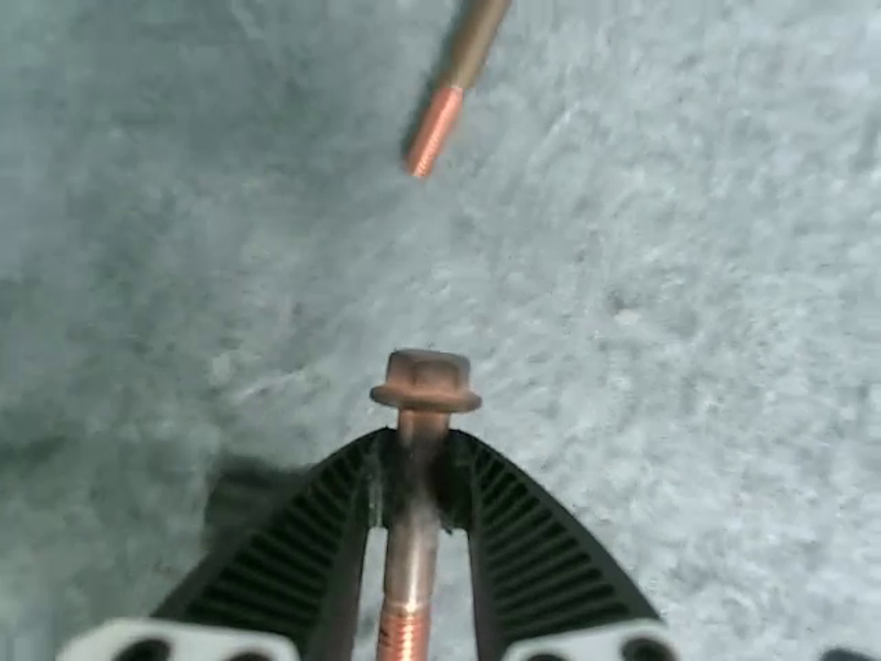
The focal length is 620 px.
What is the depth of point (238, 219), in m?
0.192
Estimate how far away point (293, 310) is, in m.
0.196
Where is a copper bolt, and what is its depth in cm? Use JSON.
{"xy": [416, 415], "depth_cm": 11.7}
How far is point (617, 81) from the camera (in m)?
0.190
